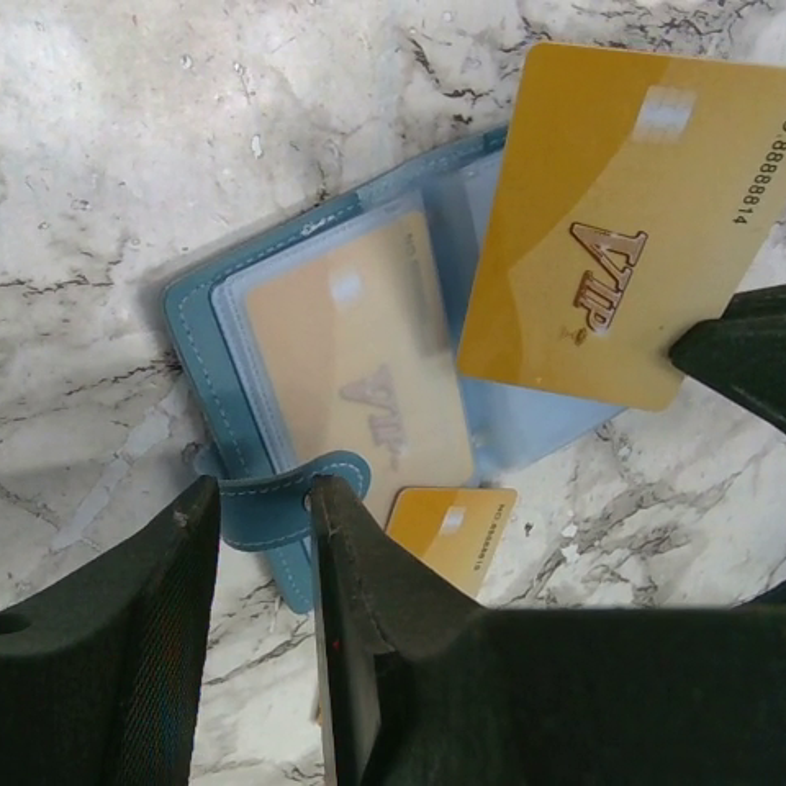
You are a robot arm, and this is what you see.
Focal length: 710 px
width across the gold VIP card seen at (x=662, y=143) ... 2.1in
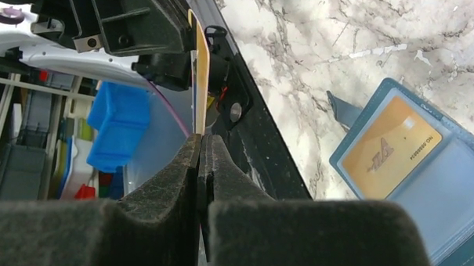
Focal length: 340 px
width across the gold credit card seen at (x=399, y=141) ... 2.0in
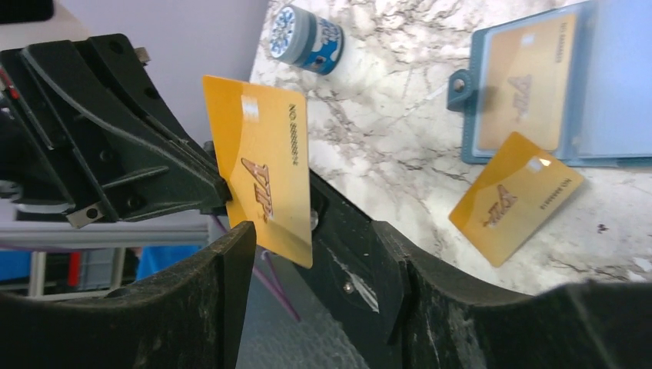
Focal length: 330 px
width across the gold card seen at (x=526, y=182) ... 2.1in
